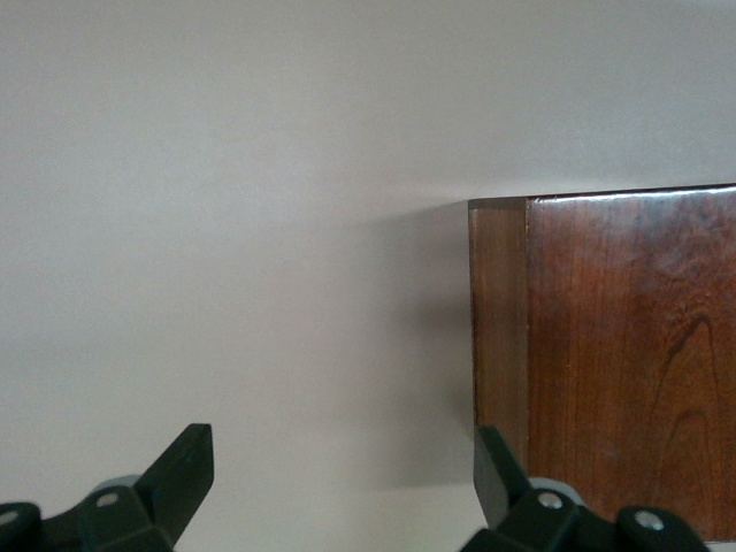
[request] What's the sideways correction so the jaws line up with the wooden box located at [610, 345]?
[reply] right by 223 mm
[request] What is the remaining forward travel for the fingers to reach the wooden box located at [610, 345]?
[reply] around 232 mm
